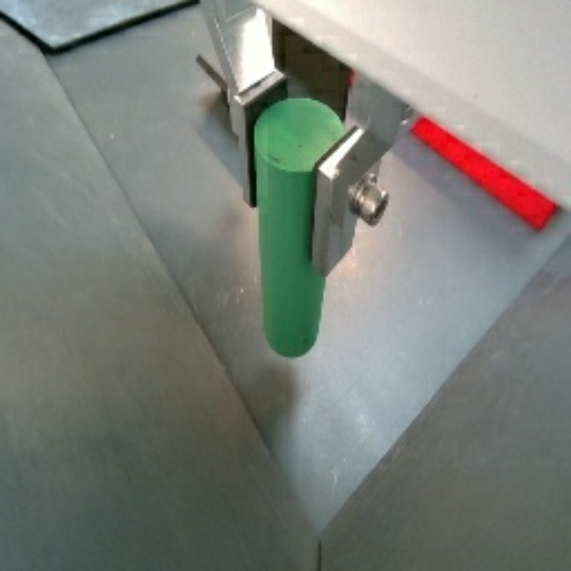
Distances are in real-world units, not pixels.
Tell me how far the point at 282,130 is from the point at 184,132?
0.861ft

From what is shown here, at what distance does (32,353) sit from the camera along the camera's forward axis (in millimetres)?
146

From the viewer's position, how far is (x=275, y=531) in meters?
0.163

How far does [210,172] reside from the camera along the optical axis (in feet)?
1.080

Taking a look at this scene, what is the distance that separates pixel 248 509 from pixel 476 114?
151 millimetres

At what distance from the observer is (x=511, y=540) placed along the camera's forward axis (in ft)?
0.430

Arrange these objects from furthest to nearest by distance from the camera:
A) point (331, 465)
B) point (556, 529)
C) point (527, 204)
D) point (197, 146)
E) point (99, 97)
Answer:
1. point (99, 97)
2. point (197, 146)
3. point (527, 204)
4. point (331, 465)
5. point (556, 529)

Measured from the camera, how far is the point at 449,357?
0.241 meters

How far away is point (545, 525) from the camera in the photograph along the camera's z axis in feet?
0.425

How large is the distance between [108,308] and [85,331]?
22 millimetres

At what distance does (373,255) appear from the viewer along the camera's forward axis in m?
0.284

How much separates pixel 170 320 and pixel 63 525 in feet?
0.382

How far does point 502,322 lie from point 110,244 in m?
0.277

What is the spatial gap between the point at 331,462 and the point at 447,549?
77 millimetres

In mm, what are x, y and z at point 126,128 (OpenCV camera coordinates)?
(-160, -123, 361)

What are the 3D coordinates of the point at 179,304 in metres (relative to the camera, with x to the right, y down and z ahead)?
(-0.069, 0.010, 0.240)

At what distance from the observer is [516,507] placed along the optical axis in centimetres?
14.0

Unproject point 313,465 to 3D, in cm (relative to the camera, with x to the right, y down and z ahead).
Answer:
(2.0, 8.1, 20.7)

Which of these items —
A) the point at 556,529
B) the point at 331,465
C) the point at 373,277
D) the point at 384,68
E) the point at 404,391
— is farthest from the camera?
the point at 373,277

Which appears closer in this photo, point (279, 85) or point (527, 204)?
point (279, 85)

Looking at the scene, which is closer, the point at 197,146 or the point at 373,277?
the point at 373,277

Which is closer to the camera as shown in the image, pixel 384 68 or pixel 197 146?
pixel 384 68

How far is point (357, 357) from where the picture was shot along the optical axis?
24.0cm
